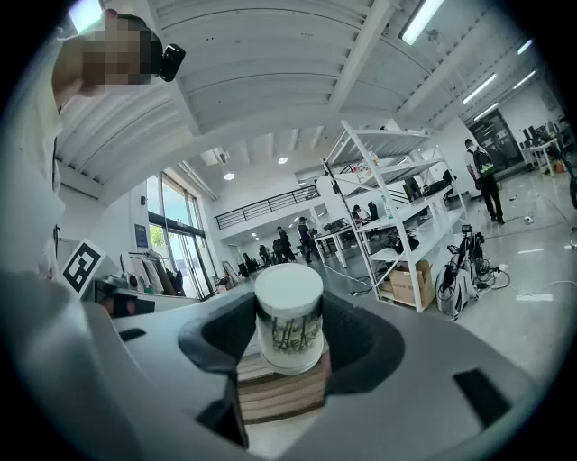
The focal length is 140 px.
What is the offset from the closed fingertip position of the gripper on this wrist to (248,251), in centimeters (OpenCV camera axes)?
(-186.2, 105.1, 610.4)

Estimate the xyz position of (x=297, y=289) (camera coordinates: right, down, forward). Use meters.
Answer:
(0.007, 0.043, 0.091)

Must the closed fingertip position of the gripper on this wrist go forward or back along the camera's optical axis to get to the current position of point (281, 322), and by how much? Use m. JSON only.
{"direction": "back", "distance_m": 0.023}

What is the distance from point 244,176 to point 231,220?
84.06 inches

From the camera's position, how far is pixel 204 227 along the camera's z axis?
533.7cm

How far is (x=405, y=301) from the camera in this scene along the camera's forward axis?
98.7cm

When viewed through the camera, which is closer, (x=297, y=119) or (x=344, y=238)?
(x=297, y=119)

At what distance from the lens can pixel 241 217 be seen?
19.550ft

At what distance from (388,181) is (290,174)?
533.8 cm

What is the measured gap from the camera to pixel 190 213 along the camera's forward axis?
4.77 meters

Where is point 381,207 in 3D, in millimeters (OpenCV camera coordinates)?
(3163, -701, 4041)

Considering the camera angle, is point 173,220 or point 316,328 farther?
point 173,220

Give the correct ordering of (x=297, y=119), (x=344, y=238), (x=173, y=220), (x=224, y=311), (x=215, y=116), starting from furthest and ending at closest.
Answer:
1. (x=344, y=238)
2. (x=173, y=220)
3. (x=297, y=119)
4. (x=215, y=116)
5. (x=224, y=311)

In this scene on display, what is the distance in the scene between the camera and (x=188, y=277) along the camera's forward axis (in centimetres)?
343.7

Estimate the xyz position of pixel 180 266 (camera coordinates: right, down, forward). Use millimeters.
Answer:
(-3105, 1123, 3262)

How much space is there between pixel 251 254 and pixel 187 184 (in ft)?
13.37

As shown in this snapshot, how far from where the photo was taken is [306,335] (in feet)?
0.28

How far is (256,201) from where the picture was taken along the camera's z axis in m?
6.05

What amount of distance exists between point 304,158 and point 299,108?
213.25 inches

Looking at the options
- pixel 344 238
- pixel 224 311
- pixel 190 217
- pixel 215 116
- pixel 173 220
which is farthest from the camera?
pixel 344 238

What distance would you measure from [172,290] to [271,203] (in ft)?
16.34

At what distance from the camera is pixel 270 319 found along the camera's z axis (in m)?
0.09

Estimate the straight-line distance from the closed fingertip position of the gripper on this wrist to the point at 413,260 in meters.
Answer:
1.28

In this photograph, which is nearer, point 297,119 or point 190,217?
point 297,119

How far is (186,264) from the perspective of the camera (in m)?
3.57

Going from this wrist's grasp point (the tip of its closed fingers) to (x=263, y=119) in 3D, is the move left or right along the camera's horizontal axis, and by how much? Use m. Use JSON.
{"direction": "left", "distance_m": 0.300}

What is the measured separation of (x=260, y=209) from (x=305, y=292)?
6111 millimetres
